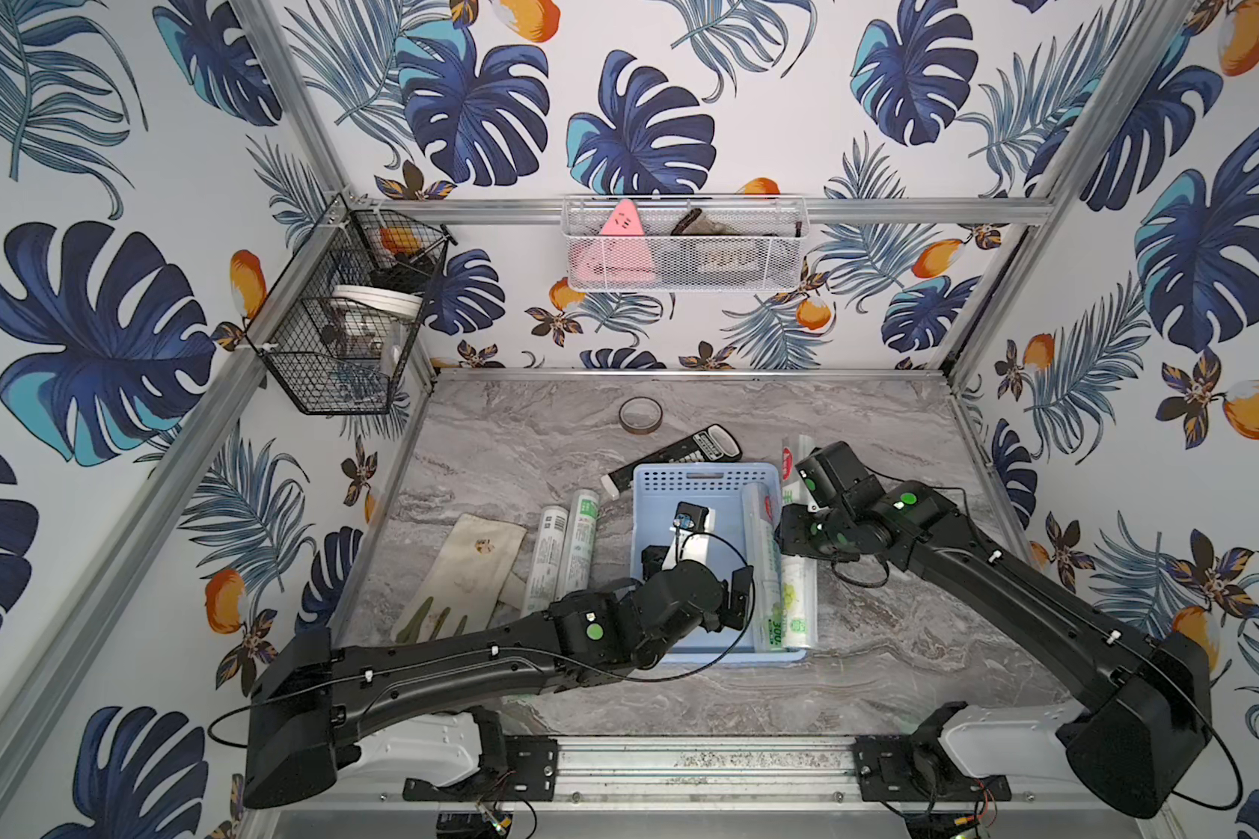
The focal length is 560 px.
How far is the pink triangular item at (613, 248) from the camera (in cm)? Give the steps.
True size ≈ 12.2 cm
Endpoints: (613, 209), (613, 286)
Apparent size = 286 − 209 = 77 px
Distance from the camera = focal length × true size / apparent size = 560 × 12.2 / 77 = 88.7 cm
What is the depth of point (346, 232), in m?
0.905
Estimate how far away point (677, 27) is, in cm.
76.4
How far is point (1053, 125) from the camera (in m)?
0.882
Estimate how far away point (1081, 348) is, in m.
0.904
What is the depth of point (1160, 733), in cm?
39.3
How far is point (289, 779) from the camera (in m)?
0.413
